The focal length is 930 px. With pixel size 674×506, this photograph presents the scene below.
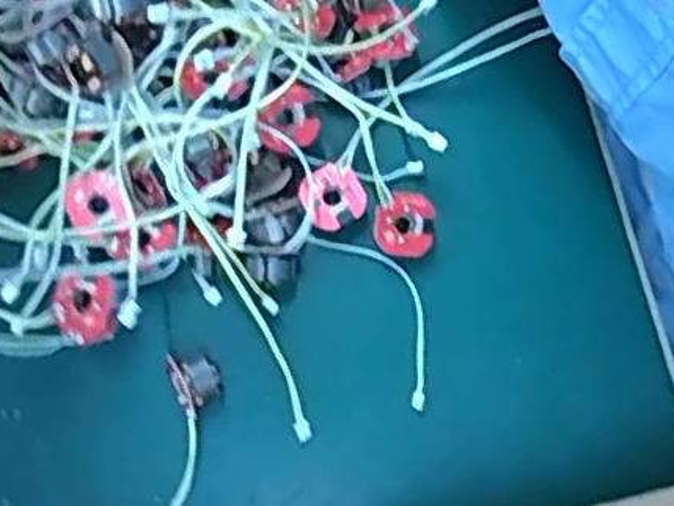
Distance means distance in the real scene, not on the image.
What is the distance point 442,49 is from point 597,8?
0.08 metres

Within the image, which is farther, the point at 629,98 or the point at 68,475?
the point at 68,475

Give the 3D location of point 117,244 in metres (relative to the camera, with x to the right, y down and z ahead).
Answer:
(-0.068, -0.003, 0.288)

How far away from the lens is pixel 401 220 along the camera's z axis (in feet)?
0.97

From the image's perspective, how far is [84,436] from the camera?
0.29 meters

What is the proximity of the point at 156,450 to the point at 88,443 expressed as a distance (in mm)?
21

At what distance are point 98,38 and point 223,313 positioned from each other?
92mm

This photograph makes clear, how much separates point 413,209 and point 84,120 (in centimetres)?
10.5

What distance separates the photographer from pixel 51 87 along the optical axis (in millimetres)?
281

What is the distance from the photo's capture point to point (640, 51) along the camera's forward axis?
238 millimetres

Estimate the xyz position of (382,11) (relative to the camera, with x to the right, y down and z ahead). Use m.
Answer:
(0.015, -0.080, 0.308)

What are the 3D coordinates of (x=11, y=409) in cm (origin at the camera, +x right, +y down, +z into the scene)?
(-10.1, 4.8, 29.1)

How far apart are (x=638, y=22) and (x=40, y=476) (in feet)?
0.71

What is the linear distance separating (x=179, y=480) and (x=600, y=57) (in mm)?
177

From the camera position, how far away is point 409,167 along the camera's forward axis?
30.6 centimetres

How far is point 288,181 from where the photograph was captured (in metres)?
0.29

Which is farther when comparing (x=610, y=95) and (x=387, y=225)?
(x=387, y=225)

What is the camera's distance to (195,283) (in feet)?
0.97

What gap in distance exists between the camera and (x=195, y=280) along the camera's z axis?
0.974 ft

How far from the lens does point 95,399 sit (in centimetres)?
29.2
